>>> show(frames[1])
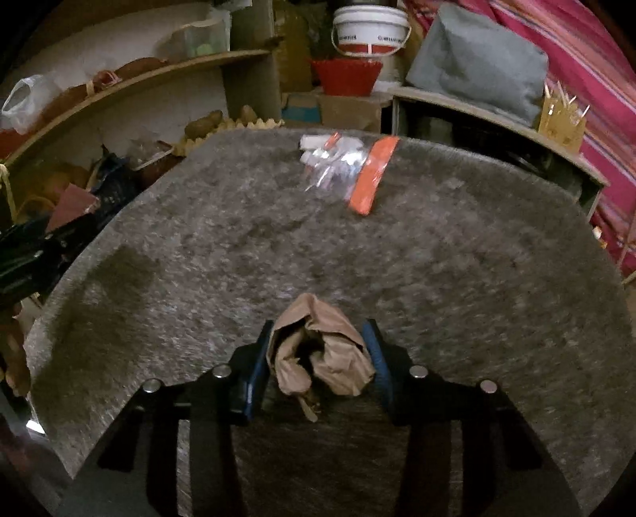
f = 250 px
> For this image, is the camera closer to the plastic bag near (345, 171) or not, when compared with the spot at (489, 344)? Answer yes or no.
No
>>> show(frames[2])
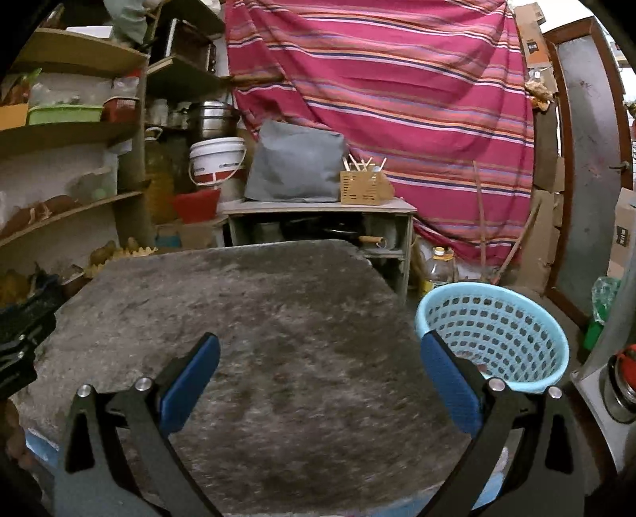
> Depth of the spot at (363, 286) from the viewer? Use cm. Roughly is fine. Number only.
41
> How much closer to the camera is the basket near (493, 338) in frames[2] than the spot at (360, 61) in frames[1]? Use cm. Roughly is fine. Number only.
18
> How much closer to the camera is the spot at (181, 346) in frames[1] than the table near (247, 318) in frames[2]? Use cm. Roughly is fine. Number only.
20
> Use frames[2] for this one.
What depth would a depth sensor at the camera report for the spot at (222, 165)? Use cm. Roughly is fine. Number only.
106
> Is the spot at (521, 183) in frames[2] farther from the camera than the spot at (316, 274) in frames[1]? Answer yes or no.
Yes
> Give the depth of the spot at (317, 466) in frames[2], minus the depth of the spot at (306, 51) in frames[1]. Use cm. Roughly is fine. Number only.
-54
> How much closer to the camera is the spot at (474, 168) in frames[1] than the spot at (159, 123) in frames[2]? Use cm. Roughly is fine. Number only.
61
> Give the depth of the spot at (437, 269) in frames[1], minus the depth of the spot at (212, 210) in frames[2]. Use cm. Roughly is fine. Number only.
-81
